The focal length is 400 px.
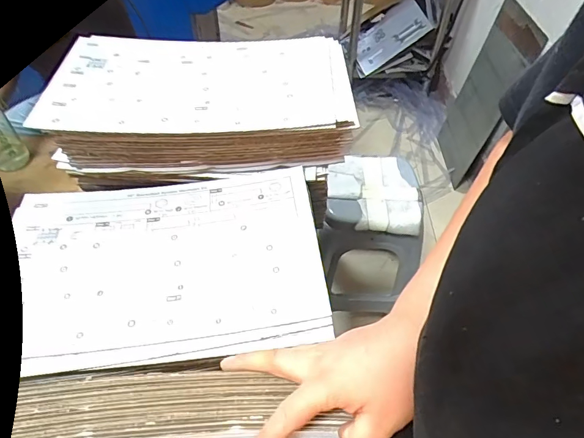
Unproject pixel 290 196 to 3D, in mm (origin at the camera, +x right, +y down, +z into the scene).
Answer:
(-2, -32, 571)

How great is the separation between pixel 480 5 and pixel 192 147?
1914 mm

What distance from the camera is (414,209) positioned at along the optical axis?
112.2 centimetres

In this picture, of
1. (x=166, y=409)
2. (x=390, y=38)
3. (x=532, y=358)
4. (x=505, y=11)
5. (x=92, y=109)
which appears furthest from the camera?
(x=390, y=38)

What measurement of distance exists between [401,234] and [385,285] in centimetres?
50.1

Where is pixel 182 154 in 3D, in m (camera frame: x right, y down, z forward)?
(-0.158, -0.093, 0.586)

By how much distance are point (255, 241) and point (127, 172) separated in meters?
0.24

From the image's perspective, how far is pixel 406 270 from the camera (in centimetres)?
129.3

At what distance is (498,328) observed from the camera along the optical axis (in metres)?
0.17

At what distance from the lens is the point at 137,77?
0.61 metres

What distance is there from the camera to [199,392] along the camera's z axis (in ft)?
1.07

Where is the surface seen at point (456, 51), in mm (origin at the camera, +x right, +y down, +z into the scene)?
(892, -907, 2193)

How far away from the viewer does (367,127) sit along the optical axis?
225.8 cm

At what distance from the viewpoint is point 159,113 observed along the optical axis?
55.4 centimetres

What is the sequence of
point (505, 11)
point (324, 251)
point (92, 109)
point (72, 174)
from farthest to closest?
point (505, 11)
point (324, 251)
point (72, 174)
point (92, 109)

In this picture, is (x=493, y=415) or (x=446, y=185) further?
(x=446, y=185)

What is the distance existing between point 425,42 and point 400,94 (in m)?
0.29

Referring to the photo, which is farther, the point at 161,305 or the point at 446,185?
the point at 446,185

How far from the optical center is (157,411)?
31.5 centimetres

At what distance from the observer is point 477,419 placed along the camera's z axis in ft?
0.53

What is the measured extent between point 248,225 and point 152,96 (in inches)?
9.24

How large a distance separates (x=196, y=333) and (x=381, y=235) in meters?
0.76

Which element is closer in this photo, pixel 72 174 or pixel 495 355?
pixel 495 355
